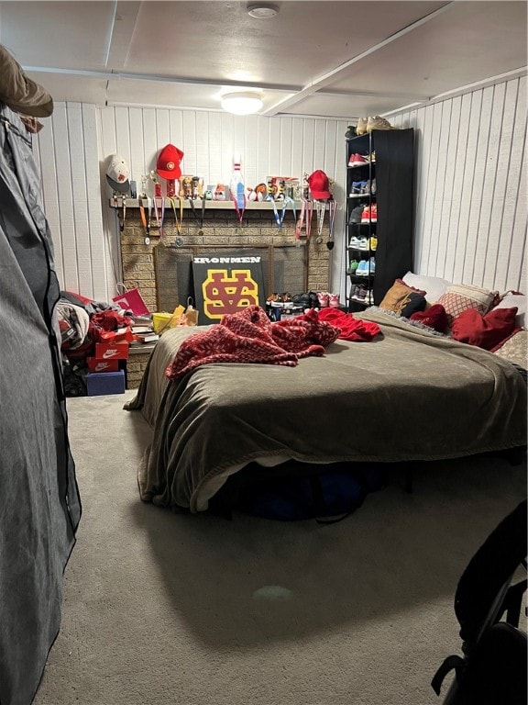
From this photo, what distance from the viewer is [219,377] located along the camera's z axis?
269 cm

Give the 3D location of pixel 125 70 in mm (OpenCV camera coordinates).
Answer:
(-975, -1980, 3811)

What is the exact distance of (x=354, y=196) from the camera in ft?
17.3

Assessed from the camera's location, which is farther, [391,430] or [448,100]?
[448,100]

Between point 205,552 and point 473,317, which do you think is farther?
point 473,317

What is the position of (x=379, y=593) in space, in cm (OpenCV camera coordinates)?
(44, 93, 210)

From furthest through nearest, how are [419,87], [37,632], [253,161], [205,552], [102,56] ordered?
[253,161] > [419,87] > [102,56] > [205,552] > [37,632]

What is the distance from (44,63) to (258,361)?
2.50 meters

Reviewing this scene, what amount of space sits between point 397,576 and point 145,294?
13.1ft

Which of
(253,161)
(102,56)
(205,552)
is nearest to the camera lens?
(205,552)

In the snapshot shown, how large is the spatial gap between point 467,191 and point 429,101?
3.01ft

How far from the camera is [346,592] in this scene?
210cm

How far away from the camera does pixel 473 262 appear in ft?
14.6

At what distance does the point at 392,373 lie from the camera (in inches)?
111

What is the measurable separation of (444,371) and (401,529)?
87cm

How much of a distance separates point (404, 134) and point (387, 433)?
11.2ft

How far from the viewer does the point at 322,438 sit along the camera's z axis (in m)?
2.53

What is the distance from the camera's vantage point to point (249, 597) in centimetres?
206

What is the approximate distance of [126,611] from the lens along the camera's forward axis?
6.49 ft

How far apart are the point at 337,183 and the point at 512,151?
2.19m

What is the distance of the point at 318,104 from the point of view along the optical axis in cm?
491

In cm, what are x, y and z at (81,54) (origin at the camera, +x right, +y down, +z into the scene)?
(-114, -186, 340)

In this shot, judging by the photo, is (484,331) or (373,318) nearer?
(484,331)
